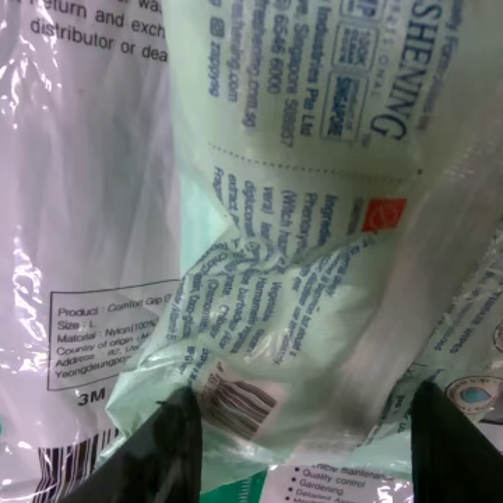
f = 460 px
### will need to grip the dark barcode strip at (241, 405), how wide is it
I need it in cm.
1.1 centimetres

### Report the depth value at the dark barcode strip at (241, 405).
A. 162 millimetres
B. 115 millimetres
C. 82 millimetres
C. 82 millimetres

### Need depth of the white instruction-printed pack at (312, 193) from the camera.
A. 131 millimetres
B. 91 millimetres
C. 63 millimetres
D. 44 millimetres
C. 63 millimetres

